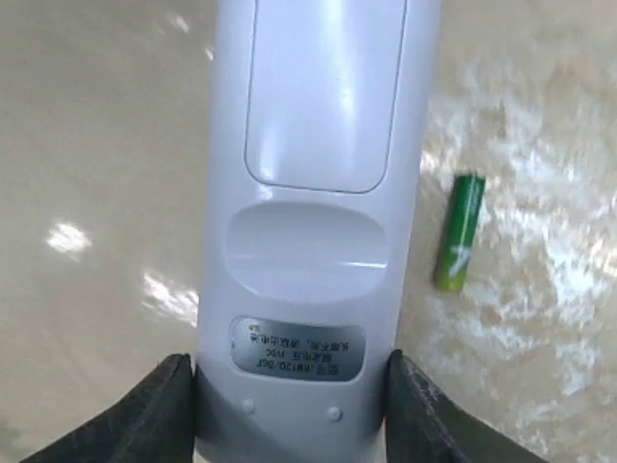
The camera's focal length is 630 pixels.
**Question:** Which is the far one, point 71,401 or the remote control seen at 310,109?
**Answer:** point 71,401

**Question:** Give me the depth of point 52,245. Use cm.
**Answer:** 25.3 cm

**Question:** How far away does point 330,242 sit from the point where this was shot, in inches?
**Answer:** 5.0 in

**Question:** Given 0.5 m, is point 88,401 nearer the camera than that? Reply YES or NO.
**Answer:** YES

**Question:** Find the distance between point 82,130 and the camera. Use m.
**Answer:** 0.252 m

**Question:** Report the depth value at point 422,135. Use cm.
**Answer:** 13.0 cm

